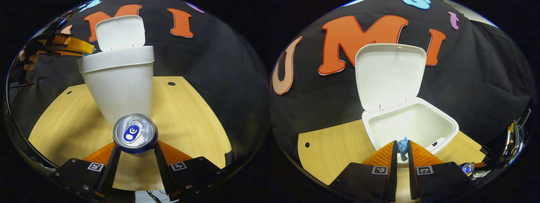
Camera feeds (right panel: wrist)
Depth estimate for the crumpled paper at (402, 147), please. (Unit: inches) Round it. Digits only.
5
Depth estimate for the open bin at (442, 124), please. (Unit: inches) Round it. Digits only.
10
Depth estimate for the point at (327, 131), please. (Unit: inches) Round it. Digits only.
15
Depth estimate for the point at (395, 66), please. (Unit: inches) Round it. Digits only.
8
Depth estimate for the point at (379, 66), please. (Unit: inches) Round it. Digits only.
7
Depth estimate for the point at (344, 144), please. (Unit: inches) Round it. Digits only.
14
